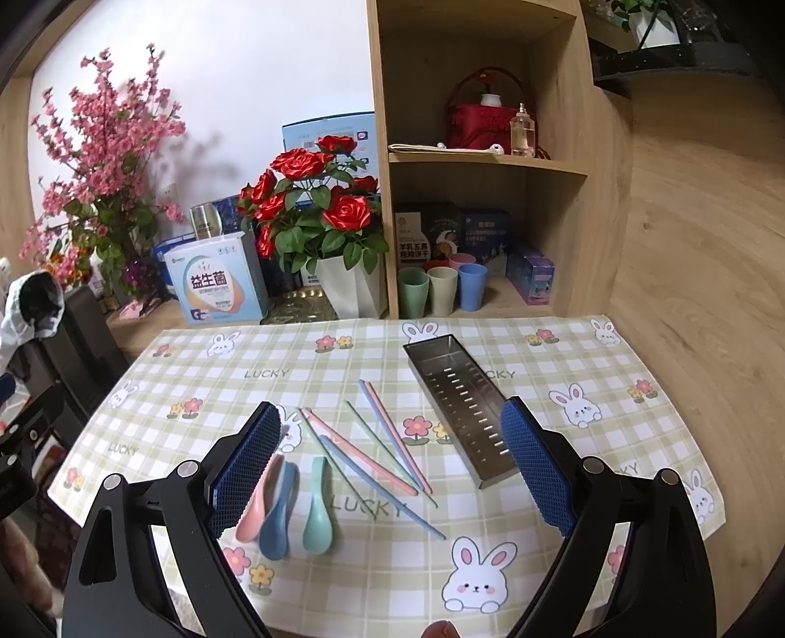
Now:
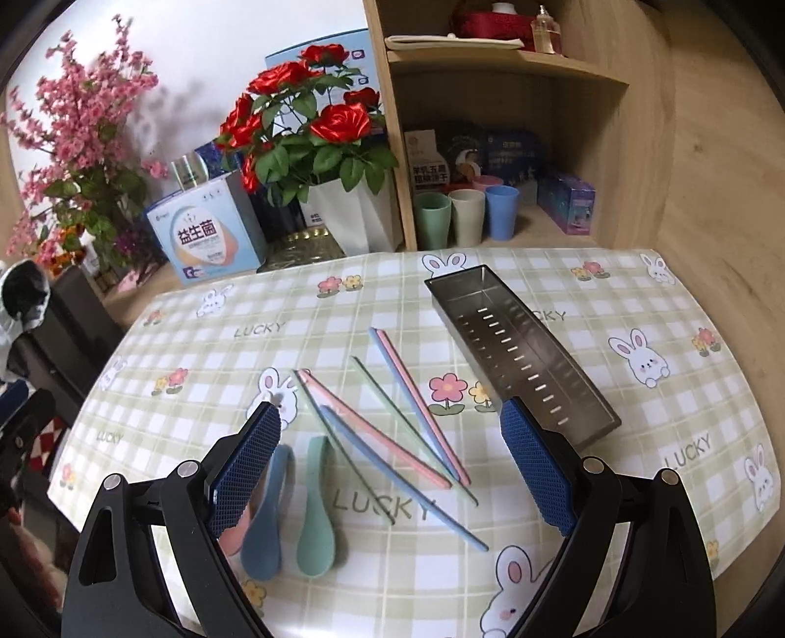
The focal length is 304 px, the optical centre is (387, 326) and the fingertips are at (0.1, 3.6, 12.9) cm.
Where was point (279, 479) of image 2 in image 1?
[289, 487]
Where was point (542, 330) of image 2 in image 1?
[491, 386]
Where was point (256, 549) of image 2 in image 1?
[270, 537]
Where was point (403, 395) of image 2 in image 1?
[383, 430]
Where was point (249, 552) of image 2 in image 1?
[265, 539]
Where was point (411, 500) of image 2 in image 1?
[388, 503]
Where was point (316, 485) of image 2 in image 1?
[318, 491]
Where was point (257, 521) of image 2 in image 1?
[271, 517]
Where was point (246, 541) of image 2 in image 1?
[262, 531]
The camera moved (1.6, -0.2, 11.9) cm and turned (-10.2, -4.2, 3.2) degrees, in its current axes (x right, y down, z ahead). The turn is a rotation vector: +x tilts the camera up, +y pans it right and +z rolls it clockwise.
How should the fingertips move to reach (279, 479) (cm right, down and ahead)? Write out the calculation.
Same point in image 1: (289, 487)
Lens distortion: too large to triangulate
Estimated depth: about 26.9 cm
Right of the camera: about -11.0 cm
Down from the camera: about 15.8 cm
Offset = (right, down, depth) - fingertips = (-11.0, 15.8, 26.9) - (0.1, 3.6, 12.9) = (-11.1, 12.2, 14.0) cm
Is that point where the fingertips would close? no
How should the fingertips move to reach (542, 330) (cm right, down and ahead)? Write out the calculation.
Same point in image 1: (491, 386)
Lens distortion: too large to triangulate
Estimated depth: about 31.0 cm
Right of the camera: about 17.4 cm
Down from the camera: about 0.5 cm
Offset = (right, down, depth) - fingertips = (17.4, 0.5, 31.0) - (0.1, 3.6, 12.9) = (17.3, -3.1, 18.1) cm
Is that point where the fingertips would close? no
